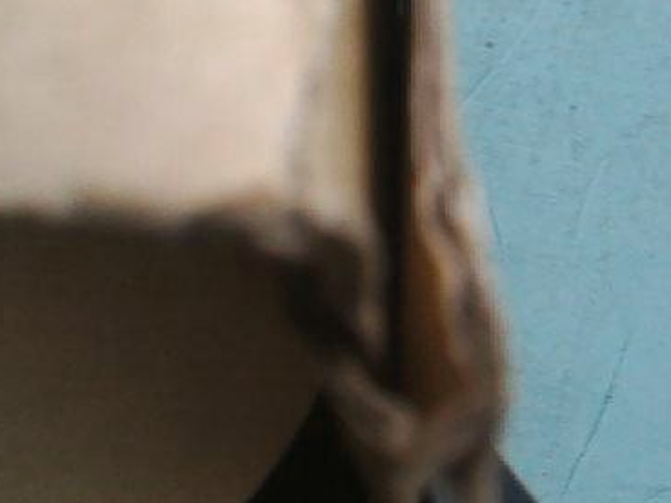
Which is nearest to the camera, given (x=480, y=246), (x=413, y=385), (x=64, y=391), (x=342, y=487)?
(x=342, y=487)

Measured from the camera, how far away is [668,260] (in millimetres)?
242

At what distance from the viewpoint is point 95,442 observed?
199mm

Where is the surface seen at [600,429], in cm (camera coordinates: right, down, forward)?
(6.8, 4.6, 23.0)

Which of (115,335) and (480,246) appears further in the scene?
(480,246)

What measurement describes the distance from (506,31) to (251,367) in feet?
0.426

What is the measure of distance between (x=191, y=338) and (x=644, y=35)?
161mm

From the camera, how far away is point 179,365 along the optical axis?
0.199m

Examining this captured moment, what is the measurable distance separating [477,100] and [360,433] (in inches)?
6.68

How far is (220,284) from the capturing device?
20.1cm

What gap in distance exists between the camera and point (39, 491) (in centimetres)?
20.0

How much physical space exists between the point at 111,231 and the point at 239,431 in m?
0.052

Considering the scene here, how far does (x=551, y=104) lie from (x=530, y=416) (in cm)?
8.9

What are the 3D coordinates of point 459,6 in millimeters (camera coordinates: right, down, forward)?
(37, -73, 264)

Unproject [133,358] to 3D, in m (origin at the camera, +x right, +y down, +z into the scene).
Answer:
(-0.043, 0.023, 0.198)

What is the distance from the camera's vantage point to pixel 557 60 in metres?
0.259

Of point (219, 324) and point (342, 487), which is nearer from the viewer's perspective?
point (342, 487)

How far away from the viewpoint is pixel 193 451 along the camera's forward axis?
0.199 m

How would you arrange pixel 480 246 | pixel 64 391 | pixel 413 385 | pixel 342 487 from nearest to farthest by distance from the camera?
1. pixel 342 487
2. pixel 413 385
3. pixel 64 391
4. pixel 480 246

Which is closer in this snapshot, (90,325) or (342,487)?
(342,487)

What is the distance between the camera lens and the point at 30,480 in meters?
0.200

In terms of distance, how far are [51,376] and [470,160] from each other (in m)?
0.123

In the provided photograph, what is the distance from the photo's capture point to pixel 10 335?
0.650ft
